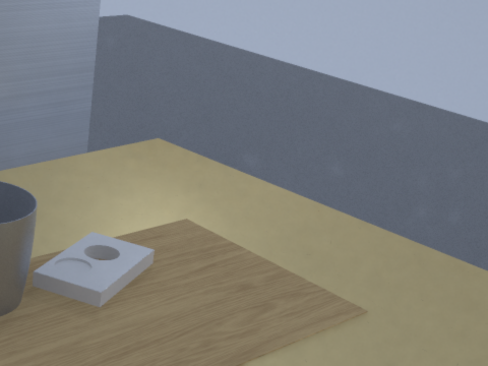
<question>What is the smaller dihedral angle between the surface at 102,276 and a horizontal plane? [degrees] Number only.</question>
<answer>0</answer>
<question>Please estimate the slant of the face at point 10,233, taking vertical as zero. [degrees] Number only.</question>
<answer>1</answer>
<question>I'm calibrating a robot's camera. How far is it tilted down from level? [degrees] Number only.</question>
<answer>19</answer>
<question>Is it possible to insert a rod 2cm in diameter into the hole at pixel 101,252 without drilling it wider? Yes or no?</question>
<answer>Yes.</answer>
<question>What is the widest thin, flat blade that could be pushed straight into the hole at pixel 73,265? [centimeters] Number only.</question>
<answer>4</answer>
